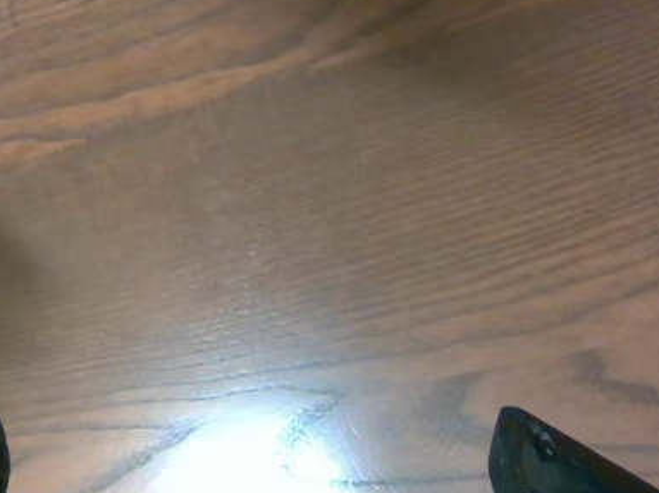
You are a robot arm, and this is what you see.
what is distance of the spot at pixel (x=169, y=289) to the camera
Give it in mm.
316 millimetres
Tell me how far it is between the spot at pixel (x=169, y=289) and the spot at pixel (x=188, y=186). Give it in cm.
6.1 centimetres
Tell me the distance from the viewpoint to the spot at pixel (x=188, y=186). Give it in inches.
12.5 inches
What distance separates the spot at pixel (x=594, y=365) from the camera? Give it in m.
0.309 metres
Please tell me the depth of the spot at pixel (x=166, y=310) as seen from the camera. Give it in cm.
31.6 centimetres
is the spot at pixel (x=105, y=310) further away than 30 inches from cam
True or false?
False
